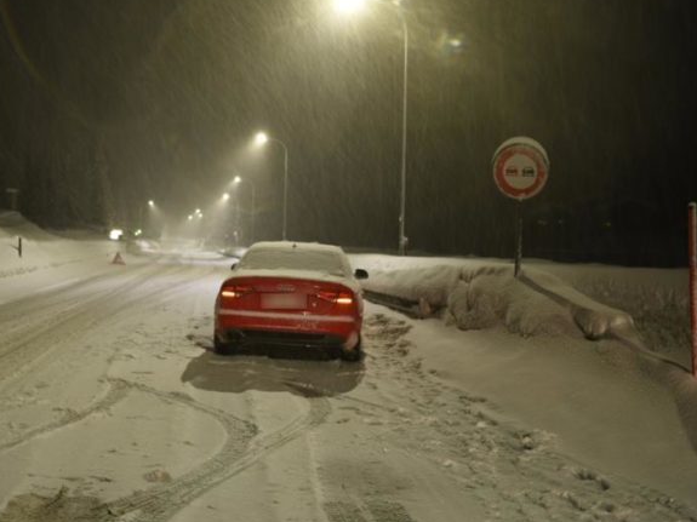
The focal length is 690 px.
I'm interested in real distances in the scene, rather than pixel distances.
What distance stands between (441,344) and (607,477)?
5.40 m

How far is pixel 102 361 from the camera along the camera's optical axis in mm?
8407

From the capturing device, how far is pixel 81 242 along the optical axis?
4636 centimetres

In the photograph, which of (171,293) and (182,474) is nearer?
(182,474)

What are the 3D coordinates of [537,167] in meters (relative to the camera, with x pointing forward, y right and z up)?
(9.91, 2.63, 1.32)

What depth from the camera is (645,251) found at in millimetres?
47626

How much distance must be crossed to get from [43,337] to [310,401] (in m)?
5.39

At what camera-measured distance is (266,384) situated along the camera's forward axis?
7.65 m

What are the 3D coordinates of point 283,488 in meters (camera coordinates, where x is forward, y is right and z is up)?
(4.37, -0.42, -1.44)

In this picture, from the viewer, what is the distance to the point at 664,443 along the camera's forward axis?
5.73m

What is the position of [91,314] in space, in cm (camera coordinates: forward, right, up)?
(1333, -513, -107)

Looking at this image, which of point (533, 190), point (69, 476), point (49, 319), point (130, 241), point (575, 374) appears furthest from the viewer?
point (130, 241)

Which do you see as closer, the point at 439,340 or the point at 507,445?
the point at 507,445

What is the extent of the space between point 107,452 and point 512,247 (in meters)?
51.1

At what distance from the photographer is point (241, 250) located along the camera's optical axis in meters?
63.0

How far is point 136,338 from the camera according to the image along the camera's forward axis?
411 inches

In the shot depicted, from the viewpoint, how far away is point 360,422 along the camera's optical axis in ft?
20.6

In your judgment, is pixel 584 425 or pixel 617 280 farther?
pixel 617 280

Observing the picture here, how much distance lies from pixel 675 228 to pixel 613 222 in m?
5.30

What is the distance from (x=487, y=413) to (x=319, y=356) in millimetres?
2477

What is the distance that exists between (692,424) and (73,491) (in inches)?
188

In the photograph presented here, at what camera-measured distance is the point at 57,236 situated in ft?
201

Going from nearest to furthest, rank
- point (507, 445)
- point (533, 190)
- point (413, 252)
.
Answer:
point (507, 445), point (533, 190), point (413, 252)
